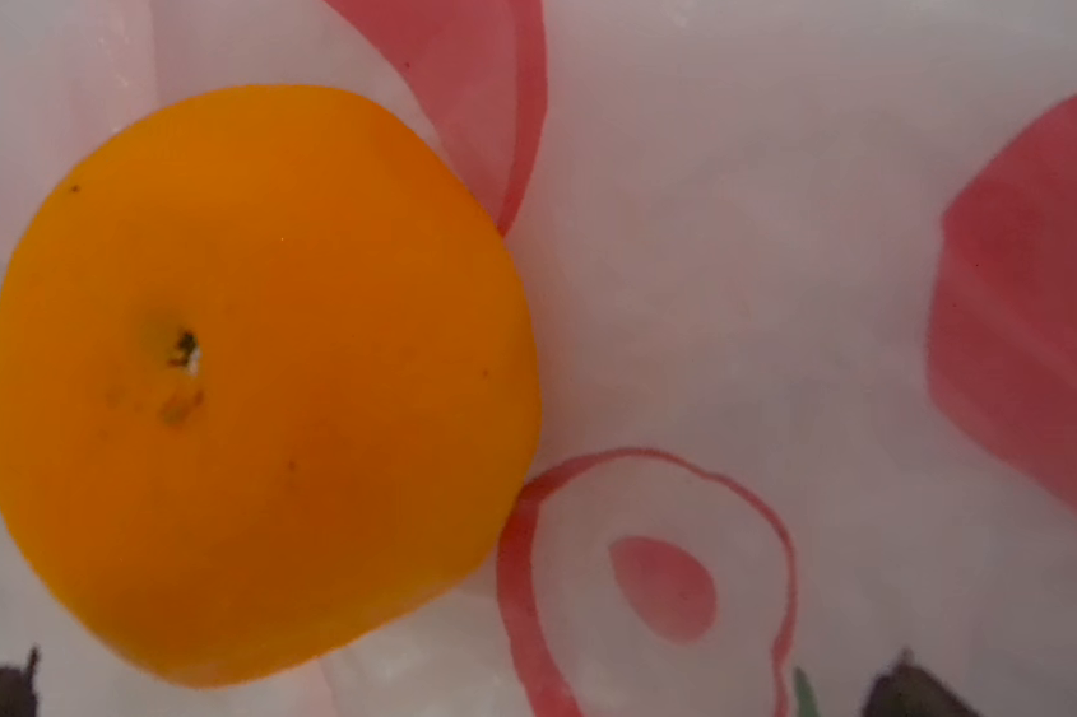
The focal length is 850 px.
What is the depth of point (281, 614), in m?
0.11
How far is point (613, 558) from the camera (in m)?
0.13
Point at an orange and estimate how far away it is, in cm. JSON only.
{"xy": [256, 380], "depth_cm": 10.6}
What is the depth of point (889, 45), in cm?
11.6
